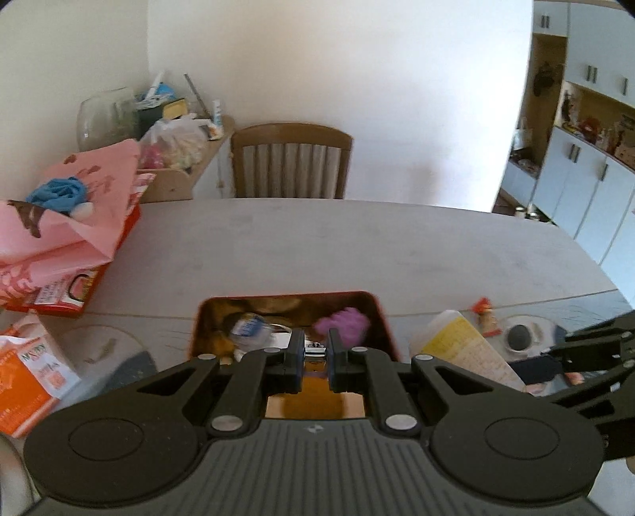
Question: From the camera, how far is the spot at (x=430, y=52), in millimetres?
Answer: 892

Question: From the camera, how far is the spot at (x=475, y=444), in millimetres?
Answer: 47

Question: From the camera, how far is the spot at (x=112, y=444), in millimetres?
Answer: 43

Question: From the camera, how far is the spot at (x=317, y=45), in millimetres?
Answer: 877

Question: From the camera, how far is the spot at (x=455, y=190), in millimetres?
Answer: 1304

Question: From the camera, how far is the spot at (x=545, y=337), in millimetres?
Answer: 334

